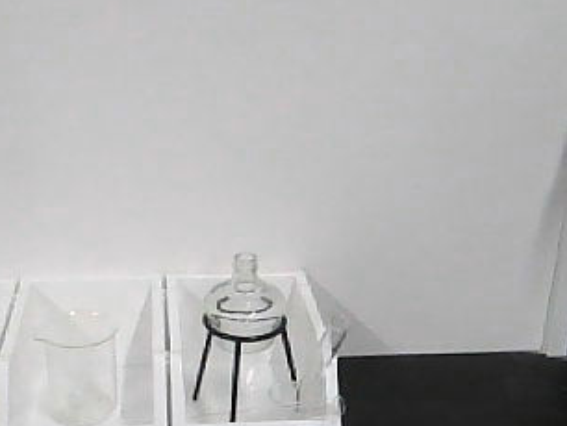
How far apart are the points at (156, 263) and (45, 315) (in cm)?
13.5
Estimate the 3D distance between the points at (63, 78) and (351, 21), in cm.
29.3
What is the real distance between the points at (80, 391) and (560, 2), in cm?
63.6
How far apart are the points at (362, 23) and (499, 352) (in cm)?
42.1
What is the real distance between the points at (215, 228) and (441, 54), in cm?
29.5
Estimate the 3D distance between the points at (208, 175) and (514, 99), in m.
0.330
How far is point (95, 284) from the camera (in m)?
0.997
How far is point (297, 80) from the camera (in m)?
0.930
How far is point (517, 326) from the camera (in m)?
1.071
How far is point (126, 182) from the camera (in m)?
0.966
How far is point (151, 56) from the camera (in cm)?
91.2
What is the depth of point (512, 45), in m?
0.938
